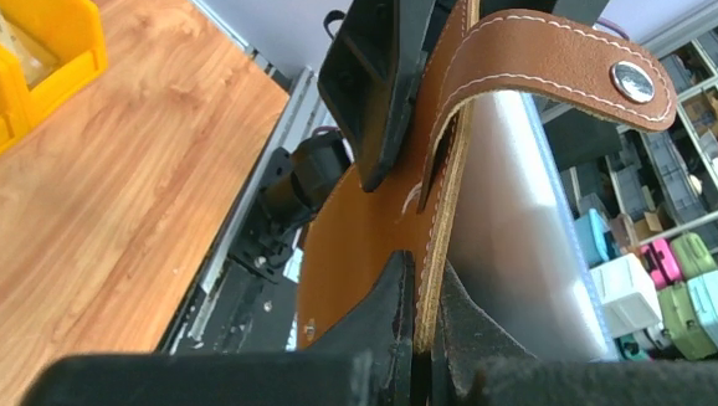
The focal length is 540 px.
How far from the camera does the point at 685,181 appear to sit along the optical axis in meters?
4.345

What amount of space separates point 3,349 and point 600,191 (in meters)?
5.180

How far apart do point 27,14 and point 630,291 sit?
379.1cm

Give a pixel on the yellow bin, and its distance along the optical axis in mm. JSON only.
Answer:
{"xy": [76, 52], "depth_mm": 548}

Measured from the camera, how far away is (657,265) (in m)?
4.070

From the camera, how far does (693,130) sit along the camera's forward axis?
4.526m

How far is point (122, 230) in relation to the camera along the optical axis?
1.765ft

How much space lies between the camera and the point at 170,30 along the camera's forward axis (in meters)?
0.708

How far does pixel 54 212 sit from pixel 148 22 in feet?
0.969

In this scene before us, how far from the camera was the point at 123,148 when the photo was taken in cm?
57.7

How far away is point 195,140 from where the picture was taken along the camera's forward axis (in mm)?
654

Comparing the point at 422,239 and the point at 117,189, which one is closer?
the point at 422,239

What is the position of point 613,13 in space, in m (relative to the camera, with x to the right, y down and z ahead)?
(0.375, -0.281, 0.743)

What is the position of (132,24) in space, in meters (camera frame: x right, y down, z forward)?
(-0.266, -0.213, 0.664)

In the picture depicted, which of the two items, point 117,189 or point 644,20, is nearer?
point 117,189

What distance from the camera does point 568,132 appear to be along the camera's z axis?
103.39 inches

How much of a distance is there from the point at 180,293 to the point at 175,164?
0.150 m

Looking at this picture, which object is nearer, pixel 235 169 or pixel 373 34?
pixel 373 34
